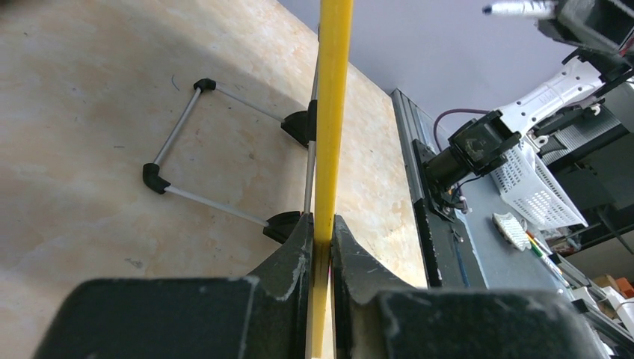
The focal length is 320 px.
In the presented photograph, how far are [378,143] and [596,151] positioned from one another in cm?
492.0

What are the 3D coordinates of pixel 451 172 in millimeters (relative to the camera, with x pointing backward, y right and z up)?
(-556, 222, 12)

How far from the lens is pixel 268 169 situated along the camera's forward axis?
0.33 meters

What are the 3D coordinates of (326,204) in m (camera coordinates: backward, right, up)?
(-0.099, 0.001, -0.008)

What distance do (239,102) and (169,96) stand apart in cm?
8.3

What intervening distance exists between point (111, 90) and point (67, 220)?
122mm

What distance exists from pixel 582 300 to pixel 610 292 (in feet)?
0.74

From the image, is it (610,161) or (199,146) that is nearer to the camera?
(199,146)

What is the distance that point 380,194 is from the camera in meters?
0.46

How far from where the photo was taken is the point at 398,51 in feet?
2.48

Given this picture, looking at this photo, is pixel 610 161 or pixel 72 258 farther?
pixel 610 161

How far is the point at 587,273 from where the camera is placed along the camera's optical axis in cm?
345.5

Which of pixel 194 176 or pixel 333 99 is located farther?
pixel 194 176

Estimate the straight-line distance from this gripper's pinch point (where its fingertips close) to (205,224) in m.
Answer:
0.13

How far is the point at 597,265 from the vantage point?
3397mm

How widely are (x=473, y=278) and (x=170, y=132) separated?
45.0cm

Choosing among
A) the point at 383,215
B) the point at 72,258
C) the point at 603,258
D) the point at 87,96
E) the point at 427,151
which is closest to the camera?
the point at 72,258

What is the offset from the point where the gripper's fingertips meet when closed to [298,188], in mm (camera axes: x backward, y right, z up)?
(-196, -25, 10)

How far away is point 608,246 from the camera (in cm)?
335.7

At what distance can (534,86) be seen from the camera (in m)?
0.79

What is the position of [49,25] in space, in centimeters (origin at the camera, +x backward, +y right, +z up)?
(-25.5, -21.8, 12.3)

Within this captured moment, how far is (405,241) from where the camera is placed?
0.43 meters

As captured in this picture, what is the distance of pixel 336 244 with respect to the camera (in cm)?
11.1

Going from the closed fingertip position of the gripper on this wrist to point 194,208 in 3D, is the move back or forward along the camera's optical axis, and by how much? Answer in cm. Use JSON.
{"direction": "forward", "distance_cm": 9.9}

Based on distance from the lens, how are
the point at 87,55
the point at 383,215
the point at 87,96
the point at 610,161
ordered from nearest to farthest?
the point at 87,96 → the point at 87,55 → the point at 383,215 → the point at 610,161

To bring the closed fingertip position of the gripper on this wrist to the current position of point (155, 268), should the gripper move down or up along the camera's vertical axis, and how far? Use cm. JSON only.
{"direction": "down", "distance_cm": 3.7}

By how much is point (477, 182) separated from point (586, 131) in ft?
14.82
